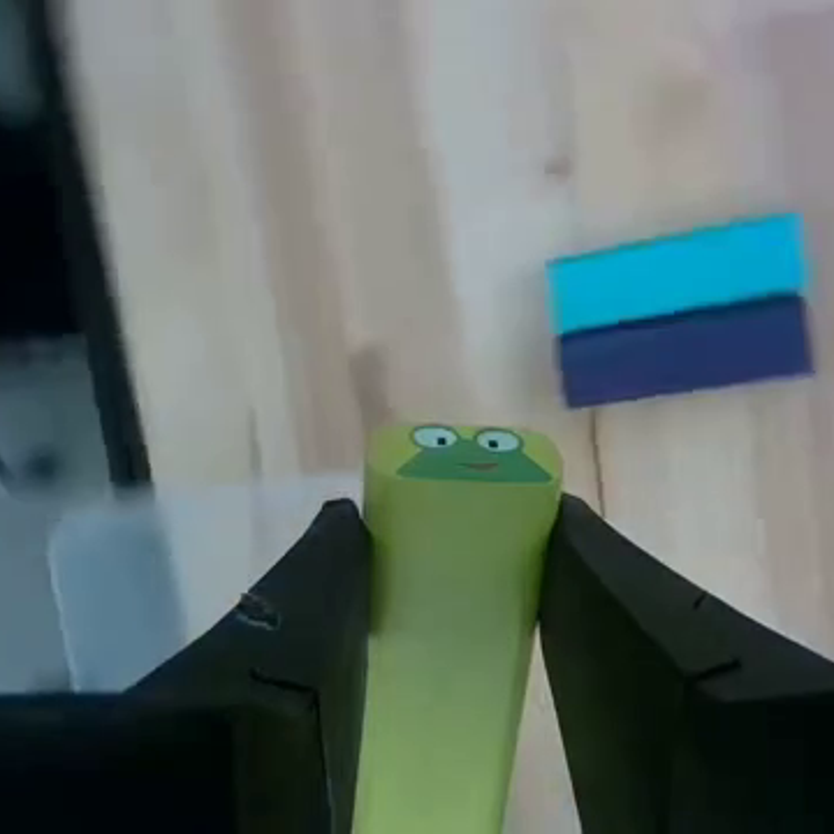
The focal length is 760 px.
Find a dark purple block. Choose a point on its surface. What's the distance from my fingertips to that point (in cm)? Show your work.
Where the fingertips would meet: pixel (465, 538), depth ≈ 10.9 cm
Dark purple block: pixel (728, 346), depth ≈ 23.1 cm
Ahead = object depth - fingertip depth = 23.1 - 10.9 = 12.2 cm
Right of the fingertips ≈ 9.3 cm
Down from the fingertips ≈ -3.8 cm
Straight-line distance = √(ahead² + right² + down²) = √(12.2² + 9.3² + (-3.8)²) = 15.8 cm
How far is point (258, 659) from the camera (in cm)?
6.2
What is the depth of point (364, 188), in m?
0.271
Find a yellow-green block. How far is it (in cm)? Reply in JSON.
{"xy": [459, 478], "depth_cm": 9.2}
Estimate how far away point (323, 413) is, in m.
0.288
